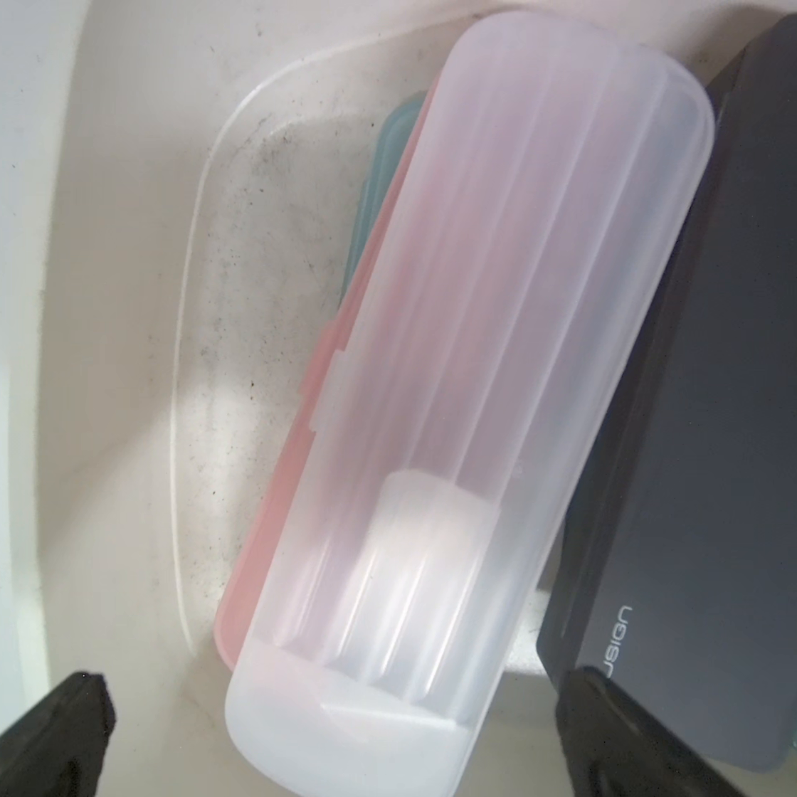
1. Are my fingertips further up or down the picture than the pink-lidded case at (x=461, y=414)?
down
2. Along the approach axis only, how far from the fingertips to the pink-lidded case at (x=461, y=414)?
about 2.4 inches
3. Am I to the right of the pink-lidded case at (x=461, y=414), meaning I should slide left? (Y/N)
N
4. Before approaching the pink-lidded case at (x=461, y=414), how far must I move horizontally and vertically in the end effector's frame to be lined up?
right: 1.4 inches, up: 1.1 inches
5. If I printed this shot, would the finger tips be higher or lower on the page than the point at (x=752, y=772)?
higher
